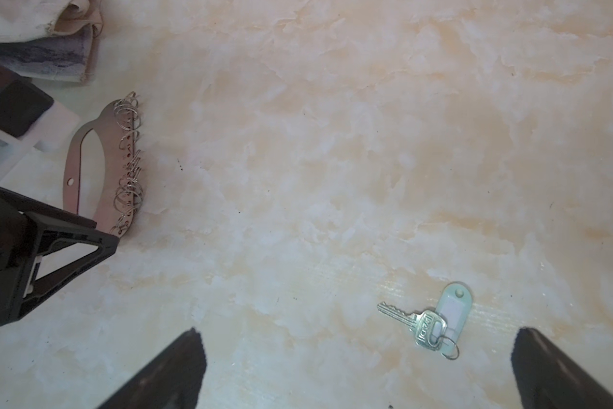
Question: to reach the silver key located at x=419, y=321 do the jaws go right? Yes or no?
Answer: Yes

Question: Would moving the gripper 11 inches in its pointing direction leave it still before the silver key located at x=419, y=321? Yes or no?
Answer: No

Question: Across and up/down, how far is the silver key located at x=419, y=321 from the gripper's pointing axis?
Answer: 1.9 inches right, 4.9 inches down

